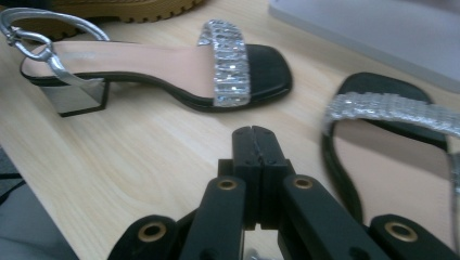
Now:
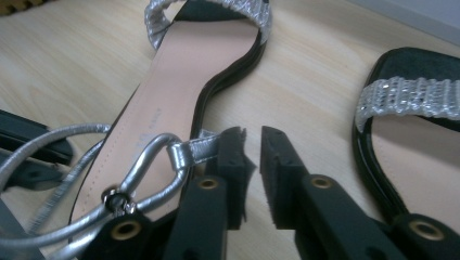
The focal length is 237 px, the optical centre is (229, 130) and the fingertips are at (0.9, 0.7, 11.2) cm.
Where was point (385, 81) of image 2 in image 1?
[344, 95]
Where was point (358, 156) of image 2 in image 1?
[325, 155]
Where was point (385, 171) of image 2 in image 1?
[347, 167]
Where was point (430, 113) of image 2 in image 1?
[373, 116]
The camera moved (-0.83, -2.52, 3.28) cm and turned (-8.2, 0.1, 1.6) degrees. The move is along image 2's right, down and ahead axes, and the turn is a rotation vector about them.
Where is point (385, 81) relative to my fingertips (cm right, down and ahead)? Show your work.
Match in image 1: (344, 95)
Lens distortion: small
Without the rotation = (344, 95) rotated by (8.2, -0.1, -1.6) degrees = (346, 56)
Disparity in x = 346 - 385 = -39 px
Pixels from centre = 346 - 229 = 117 px
Depth = (focal length × move right - pixels from centre × move ahead) / disparity = (237 × (-0.83) - 117 × 3.28) / (-39) = (-196.71 - 383.76) / (-39) = -580.47 / (-39) = 14.9 cm
Right of the camera = (x - centre x) × depth / focal length = (385 - 229) × 14.9 / 237 = 9.8 cm
Down from the camera = (y - centre y) × depth / focal length = (81 - 130) × 14.9 / 237 = -3.1 cm
Offset = (right, down, depth) - fingertips = (9.8, -3.1, 14.9) - (0.9, 0.7, 11.2) = (8.9, -3.8, 3.7) cm
Between the fingers? no
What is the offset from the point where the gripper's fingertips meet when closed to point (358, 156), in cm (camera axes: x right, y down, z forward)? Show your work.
Match in image 1: (325, 155)
Lens distortion: small
Without the rotation = (325, 155) rotated by (8.2, -0.1, -1.6) degrees = (324, 118)
Disparity in y = 118 - 156 = -38 px
Pixels from centre = 118 - 130 = -12 px
Depth = (focal length × move down - pixels from centre × move ahead) / disparity = (237 × (-2.52) - (-12) × 3.28) / (-38) = (-597.24 - (-39.36)) / (-38) = -557.88 / (-38) = 14.7 cm
Right of the camera = (x - centre x) × depth / focal length = (358 - 229) × 14.7 / 237 = 8.0 cm
Down from the camera = (y - centre y) × depth / focal length = (156 - 130) × 14.7 / 237 = 1.6 cm
Offset = (right, down, depth) - fingertips = (8.0, 1.6, 14.7) - (0.9, 0.7, 11.2) = (7.1, 0.9, 3.5) cm
Between the fingers? no
